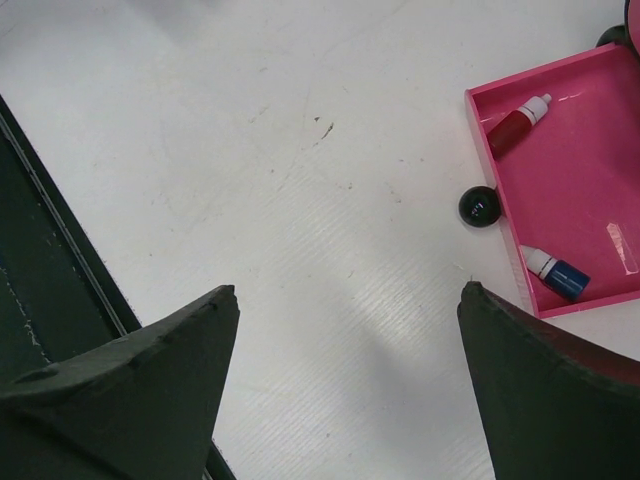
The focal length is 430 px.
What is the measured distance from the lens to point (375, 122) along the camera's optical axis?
1.211ft

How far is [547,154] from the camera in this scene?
0.32 metres

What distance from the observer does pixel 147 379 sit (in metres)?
0.09

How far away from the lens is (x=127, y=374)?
7.9 centimetres

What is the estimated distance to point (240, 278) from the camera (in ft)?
1.22

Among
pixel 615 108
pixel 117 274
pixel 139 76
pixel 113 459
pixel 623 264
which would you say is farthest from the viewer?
pixel 139 76

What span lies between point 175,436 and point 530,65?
371mm

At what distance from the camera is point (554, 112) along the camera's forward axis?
12.61 inches

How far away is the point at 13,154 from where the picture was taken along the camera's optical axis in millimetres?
472

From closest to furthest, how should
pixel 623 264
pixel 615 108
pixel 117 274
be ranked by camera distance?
pixel 623 264, pixel 615 108, pixel 117 274

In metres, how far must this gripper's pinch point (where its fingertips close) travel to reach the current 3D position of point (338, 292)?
0.20

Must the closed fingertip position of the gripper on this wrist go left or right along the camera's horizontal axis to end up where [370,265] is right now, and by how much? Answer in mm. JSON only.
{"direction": "right", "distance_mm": 31}

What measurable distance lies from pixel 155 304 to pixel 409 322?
221mm

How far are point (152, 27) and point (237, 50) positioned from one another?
0.350 feet

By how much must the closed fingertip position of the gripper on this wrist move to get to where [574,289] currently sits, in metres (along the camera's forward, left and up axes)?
(0.125, -0.160, -0.014)

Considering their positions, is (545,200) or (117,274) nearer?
(545,200)

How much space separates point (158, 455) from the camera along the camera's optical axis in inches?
3.56

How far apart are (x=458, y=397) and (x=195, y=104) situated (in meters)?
0.35

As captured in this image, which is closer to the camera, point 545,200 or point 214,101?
point 545,200

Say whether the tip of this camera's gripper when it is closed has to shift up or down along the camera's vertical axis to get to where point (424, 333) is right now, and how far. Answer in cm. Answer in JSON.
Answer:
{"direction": "down", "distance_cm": 5.2}

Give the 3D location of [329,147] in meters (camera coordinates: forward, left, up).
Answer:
(0.376, -0.009, 0.080)

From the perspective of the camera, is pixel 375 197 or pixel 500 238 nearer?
pixel 500 238

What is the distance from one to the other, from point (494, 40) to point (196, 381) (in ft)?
1.20

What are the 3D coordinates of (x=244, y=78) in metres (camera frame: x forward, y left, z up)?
(0.415, 0.071, 0.153)

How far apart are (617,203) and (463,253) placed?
0.376 ft

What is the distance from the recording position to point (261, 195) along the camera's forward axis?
1.257 feet

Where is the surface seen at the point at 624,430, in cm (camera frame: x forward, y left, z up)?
(5.7, -4.3, -2.7)
